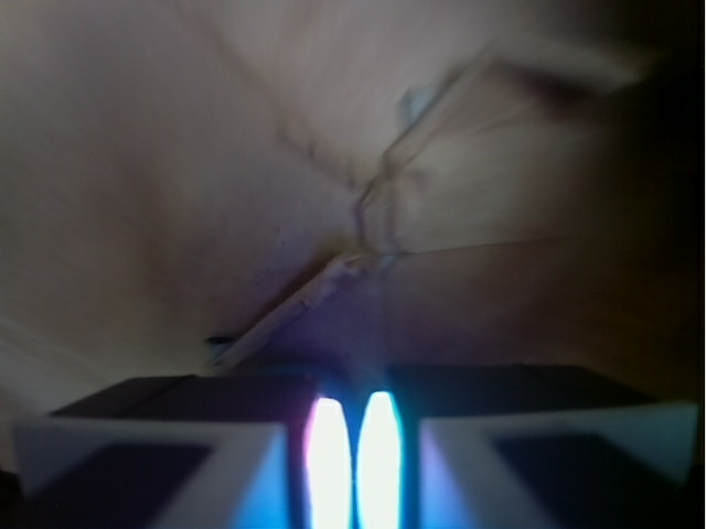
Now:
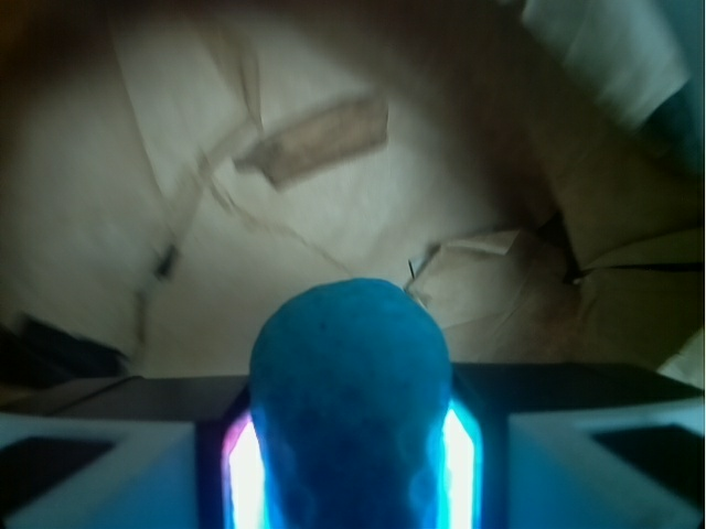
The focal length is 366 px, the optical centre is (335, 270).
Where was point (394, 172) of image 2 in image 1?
out of view
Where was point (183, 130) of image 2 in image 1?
out of view
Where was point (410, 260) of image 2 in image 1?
[404, 100]
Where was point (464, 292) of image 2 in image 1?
[497, 188]
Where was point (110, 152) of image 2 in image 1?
out of view
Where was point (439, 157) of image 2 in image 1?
out of view
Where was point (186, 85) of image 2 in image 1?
out of view
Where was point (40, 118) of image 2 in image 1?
out of view
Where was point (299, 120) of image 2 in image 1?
out of view
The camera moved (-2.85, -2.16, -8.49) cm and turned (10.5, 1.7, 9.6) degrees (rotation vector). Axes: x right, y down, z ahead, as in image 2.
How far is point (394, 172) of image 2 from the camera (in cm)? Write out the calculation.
Match in image 1: out of view, so can't triangulate
Estimated depth ≈ 16.8 cm
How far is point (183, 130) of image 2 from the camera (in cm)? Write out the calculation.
Match in image 1: out of view, so can't triangulate
Estimated depth ≈ 14.7 cm
